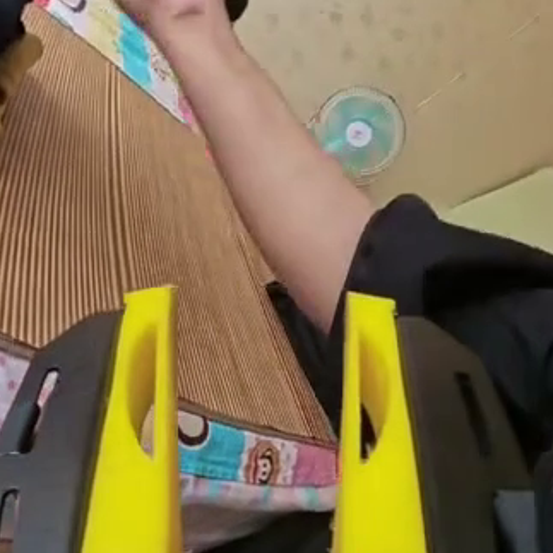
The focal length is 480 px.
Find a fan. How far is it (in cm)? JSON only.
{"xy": [360, 130], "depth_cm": 200.2}
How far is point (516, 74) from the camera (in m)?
2.285
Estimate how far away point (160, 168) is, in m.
0.958
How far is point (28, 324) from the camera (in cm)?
45.1
